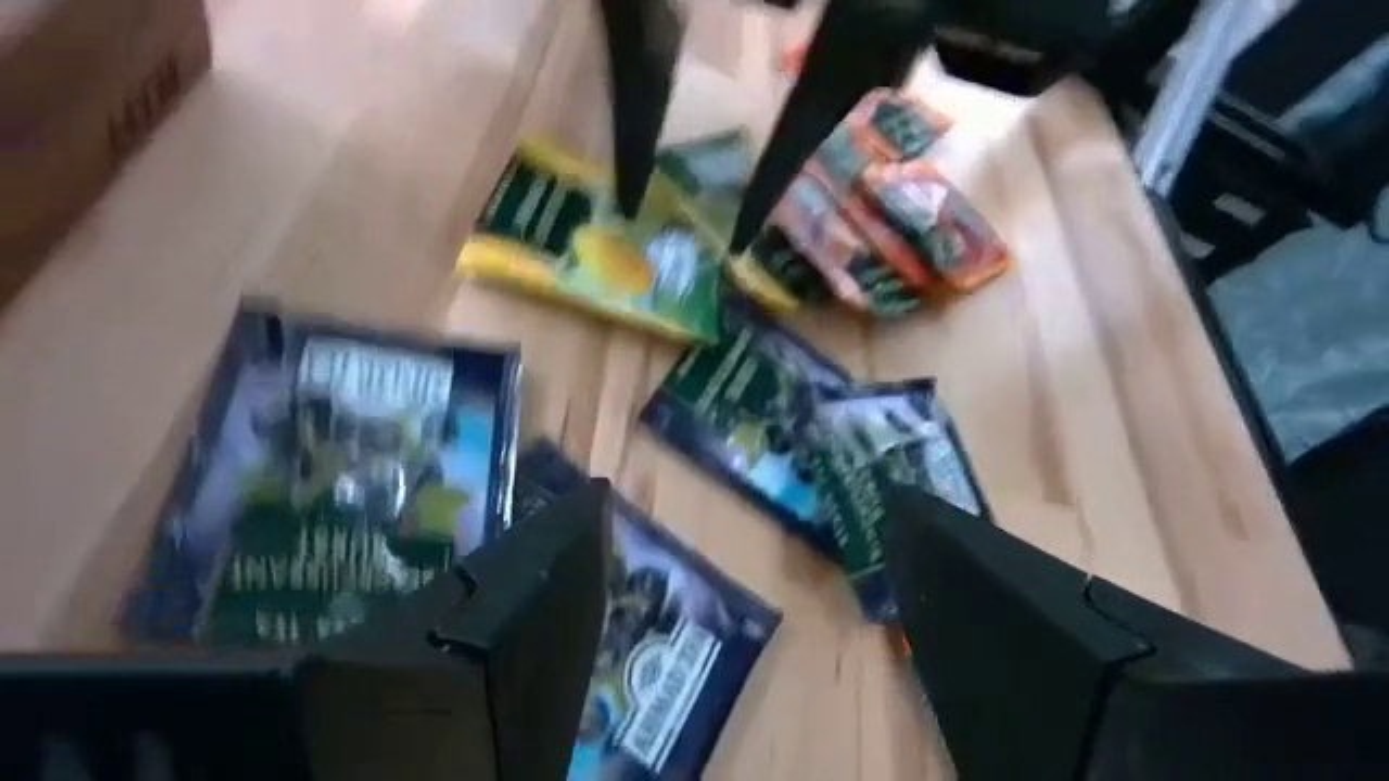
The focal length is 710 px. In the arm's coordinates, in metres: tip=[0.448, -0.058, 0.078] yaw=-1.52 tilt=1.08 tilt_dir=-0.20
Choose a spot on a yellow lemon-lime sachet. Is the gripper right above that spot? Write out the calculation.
Yellow lemon-lime sachet: at (556, 248)
Going straight down, the gripper lands at: (622, 650)
Error right in the picture ~ -0.031 m
Error up in the picture ~ 0.113 m
Picture right, in the arm's axes = (cos(yaw), sin(yaw)) = (cos(-1.52), sin(-1.52)) = (0.051, -0.999)
Picture up, in the arm's axes = (-sin(yaw), cos(yaw)) = (0.999, 0.051)
Move = error right * picture right + error up * picture up = -0.031 * (0.051, -0.999) + 0.113 * (0.999, 0.051) = (0.111, 0.037) m
Goal = tip + move = (0.448, -0.058) + (0.111, 0.037) = (0.559, -0.021) m
Length of the move = sqrt(0.111**2 + 0.037**2) = 0.117 m
Lined up (within 0.02 m)? 0.117 >= 0.02, so no
